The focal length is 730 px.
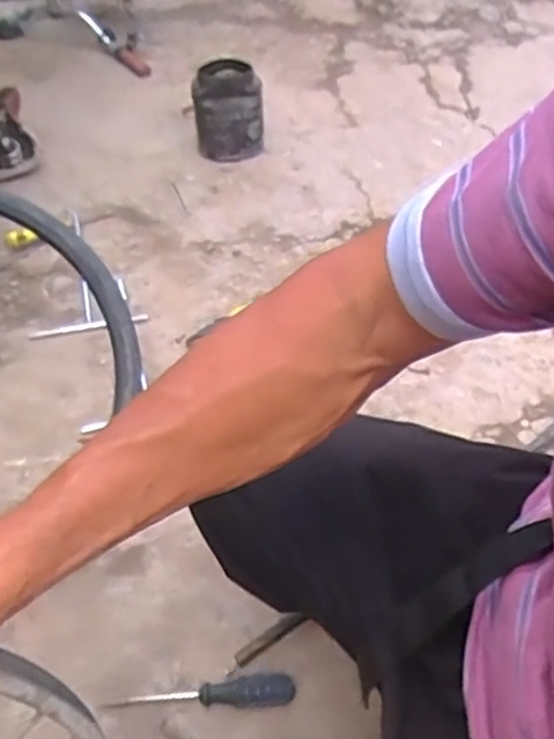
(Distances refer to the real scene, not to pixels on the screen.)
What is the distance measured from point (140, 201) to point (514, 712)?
4.077 ft

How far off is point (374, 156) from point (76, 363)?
816 mm

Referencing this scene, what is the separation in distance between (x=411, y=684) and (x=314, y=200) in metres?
1.066

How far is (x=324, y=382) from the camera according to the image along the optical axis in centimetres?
40.0

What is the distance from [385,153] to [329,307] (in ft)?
4.232

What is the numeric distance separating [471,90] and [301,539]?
150.1 cm

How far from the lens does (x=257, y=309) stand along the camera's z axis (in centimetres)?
40.5

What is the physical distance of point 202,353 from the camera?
405mm

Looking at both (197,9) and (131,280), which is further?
(197,9)

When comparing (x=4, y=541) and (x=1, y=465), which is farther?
(x=1, y=465)

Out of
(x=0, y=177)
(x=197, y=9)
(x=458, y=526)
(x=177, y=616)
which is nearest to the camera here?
(x=458, y=526)

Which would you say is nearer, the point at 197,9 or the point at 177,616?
the point at 177,616

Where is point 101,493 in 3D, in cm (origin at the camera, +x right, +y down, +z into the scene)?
(-9.1, 6.4, 38.8)

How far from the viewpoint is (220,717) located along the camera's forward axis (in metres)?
0.778

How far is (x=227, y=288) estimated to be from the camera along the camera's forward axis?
1248 mm

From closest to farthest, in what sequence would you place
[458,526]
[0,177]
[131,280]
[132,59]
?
[458,526]
[131,280]
[0,177]
[132,59]

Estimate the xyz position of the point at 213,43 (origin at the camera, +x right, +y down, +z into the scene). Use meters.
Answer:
(-0.180, -0.919, 2.004)

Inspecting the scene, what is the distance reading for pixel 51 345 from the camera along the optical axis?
115.0 centimetres

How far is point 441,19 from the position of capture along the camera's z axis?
7.050 ft

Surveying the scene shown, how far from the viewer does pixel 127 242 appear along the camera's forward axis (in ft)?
4.441

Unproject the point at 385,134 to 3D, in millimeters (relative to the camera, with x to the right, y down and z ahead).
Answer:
(249, -539, 1642)

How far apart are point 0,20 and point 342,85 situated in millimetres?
961

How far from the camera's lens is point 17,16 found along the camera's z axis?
1.983 metres
